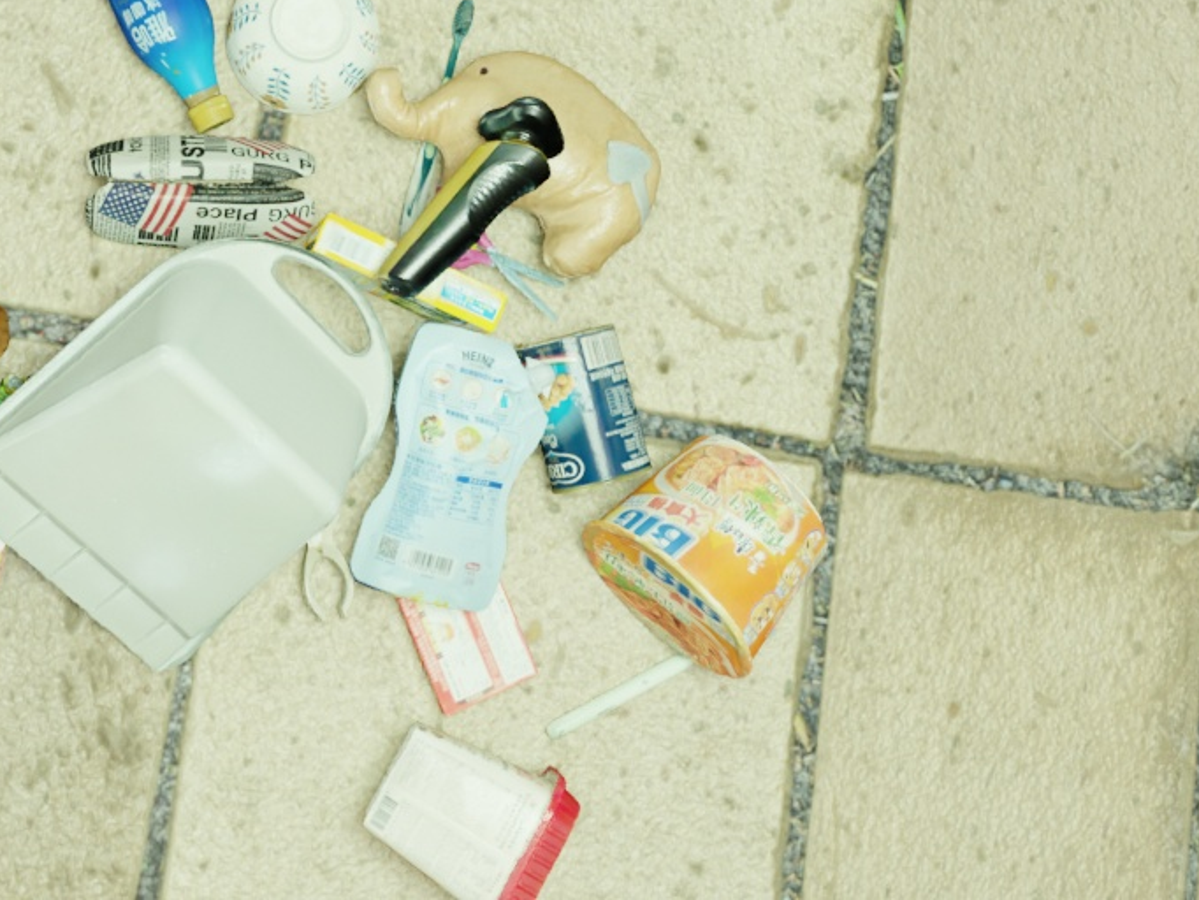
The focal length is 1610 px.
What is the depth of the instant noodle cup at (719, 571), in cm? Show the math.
Opposite edges: (584, 527), (752, 665)
Physical span parallel to the image plane ≈ 15.4 cm
Span in pixels = √((752 - 584)² + (665 - 527)²) = 217 px
Distance = focal length × physical span / span in pixels = 1610 × 15.4 / 217 = 114.3 cm
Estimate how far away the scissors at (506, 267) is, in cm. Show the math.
Opposite edges: (454, 263), (557, 319)
Physical span parallel to the image plane ≈ 8.6 cm
Span in pixels = √((557 - 454)² + (319 - 263)²) = 117 px
Distance = focal length × physical span / span in pixels = 1610 × 8.6 / 117 = 118.3 cm
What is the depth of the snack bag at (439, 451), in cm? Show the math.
Opposite edges: (492, 335), (417, 600)
Physical span parallel to the image plane ≈ 19.1 cm
Span in pixels = √((492 - 417)² + (600 - 335)²) = 275 px
Distance = focal length × physical span / span in pixels = 1610 × 19.1 / 275 = 111.8 cm
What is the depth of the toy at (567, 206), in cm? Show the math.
Opposite edges: (380, 67), (606, 260)
Physical span parallel to the image plane ≈ 21.6 cm
Span in pixels = √((606 - 380)² + (260 - 67)²) = 297 px
Distance = focal length × physical span / span in pixels = 1610 × 21.6 / 297 = 117.1 cm
